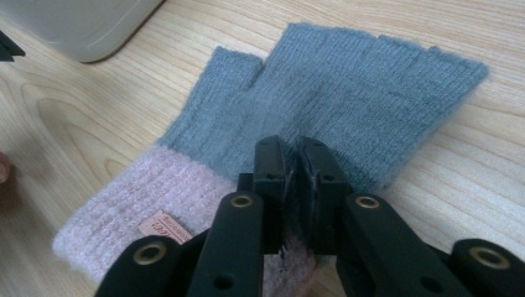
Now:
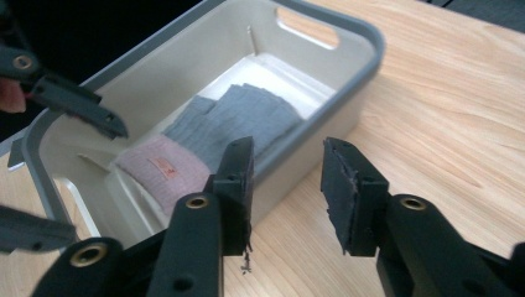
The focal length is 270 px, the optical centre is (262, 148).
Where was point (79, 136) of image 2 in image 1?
out of view
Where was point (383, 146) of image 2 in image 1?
out of view
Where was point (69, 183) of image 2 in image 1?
out of view
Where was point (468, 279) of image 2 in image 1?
on the gripper
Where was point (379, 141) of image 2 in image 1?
out of view
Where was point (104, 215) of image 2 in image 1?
out of view
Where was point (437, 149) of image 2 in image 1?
out of view
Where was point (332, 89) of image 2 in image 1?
out of view
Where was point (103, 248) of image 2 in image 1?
on the gripper
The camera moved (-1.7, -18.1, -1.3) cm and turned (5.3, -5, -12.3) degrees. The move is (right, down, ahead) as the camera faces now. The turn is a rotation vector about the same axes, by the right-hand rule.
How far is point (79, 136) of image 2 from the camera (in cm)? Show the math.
Match in image 1: out of view, so can't triangulate
Depth ≈ 26.4 cm
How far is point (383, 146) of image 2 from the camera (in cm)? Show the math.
Match in image 1: out of view, so can't triangulate
Depth ≈ 25.2 cm
